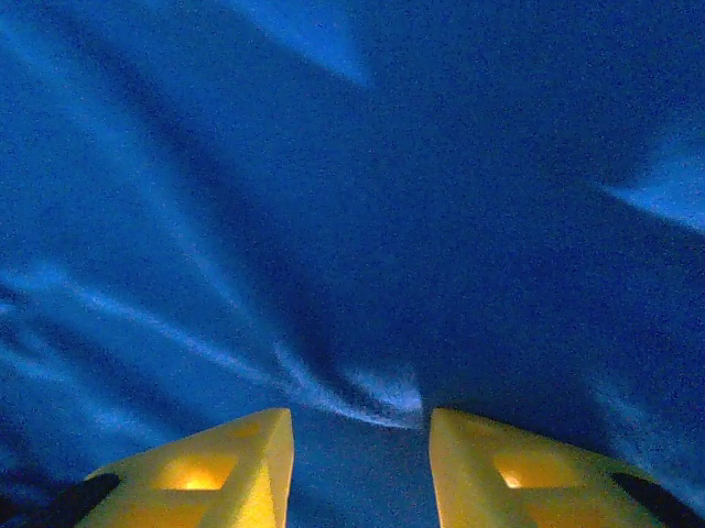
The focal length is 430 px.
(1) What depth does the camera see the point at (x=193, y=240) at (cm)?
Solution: 10.9 cm
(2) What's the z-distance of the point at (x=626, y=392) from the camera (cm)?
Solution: 7.4 cm
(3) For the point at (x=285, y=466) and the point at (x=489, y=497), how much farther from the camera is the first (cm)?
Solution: 2.8 cm
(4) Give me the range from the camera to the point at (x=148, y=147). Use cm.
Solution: 10.7 cm
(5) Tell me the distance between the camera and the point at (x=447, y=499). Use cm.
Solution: 7.7 cm
